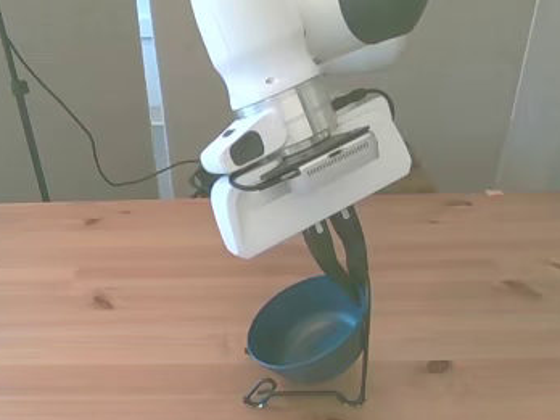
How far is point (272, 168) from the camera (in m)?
0.563
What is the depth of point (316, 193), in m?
0.588
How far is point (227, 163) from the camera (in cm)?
54.4
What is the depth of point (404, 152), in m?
0.612
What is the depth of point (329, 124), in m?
0.562
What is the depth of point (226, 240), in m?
0.583
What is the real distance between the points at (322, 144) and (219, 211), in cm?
11.2
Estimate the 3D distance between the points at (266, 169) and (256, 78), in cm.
7.9
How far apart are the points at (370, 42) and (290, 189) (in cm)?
15.3
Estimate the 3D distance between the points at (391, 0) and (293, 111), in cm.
12.4
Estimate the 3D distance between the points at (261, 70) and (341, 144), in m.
0.110
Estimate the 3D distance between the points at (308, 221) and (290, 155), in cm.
6.4
